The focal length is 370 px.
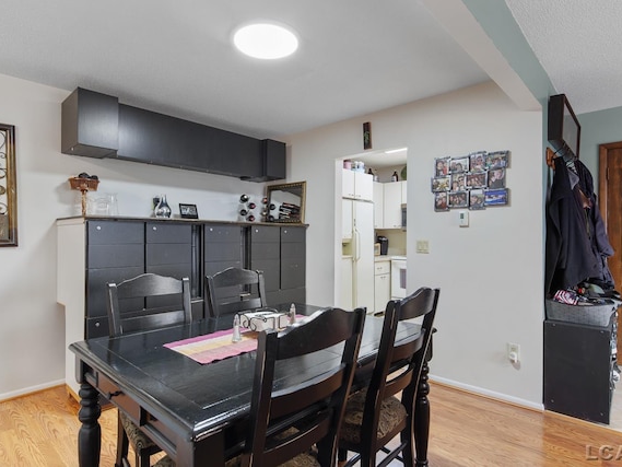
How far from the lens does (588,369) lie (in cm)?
240

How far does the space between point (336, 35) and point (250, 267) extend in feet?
7.07

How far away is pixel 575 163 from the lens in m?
3.10

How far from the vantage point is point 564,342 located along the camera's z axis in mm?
2500

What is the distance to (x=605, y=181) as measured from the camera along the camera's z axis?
345 cm

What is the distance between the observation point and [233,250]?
3.40m

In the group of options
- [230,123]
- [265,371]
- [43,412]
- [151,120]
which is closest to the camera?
[265,371]

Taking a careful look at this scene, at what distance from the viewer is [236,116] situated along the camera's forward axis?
11.6 ft

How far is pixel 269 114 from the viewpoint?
349 cm

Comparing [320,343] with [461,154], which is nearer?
[320,343]

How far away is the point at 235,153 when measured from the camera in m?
3.82

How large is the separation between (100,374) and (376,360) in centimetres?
104

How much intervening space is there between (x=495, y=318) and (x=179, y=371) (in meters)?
2.38

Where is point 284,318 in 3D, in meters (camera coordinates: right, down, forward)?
(-0.13, 0.40, 1.75)

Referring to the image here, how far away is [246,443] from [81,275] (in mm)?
2126

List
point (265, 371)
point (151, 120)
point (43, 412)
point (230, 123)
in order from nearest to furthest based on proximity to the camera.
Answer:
point (265, 371)
point (43, 412)
point (151, 120)
point (230, 123)

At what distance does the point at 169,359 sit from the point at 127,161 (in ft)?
8.13

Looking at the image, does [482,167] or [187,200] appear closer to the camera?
[482,167]

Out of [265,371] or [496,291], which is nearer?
[265,371]

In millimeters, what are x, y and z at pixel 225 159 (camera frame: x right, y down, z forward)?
(-868, -754, 3725)

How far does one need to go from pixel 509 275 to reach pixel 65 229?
3339mm

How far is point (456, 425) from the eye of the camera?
238 cm

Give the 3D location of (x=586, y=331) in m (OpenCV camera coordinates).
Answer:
(1.77, 0.63, 2.42)
